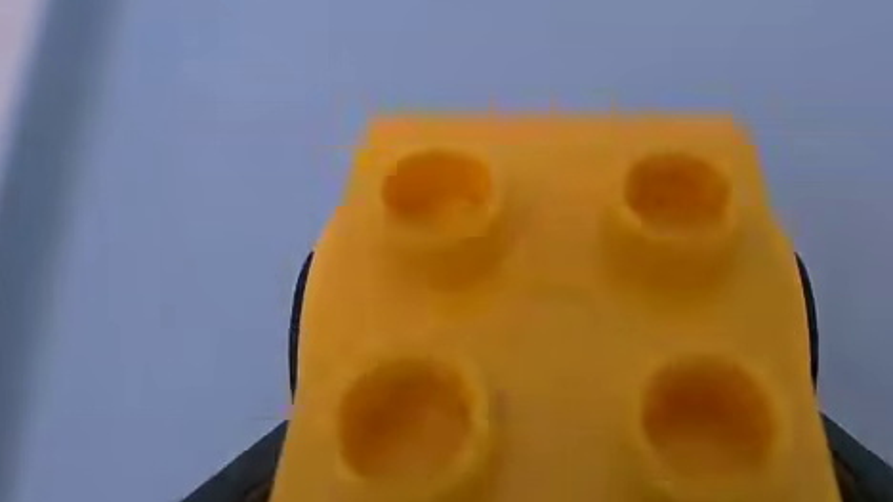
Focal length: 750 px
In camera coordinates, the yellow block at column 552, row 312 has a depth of 70 millimetres.
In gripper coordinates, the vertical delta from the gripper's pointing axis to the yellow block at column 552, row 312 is 32 millimetres up.
